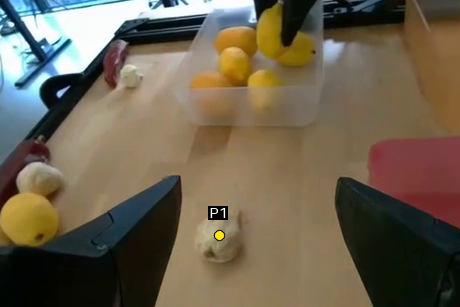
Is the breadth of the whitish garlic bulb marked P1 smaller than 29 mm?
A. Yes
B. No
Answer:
B
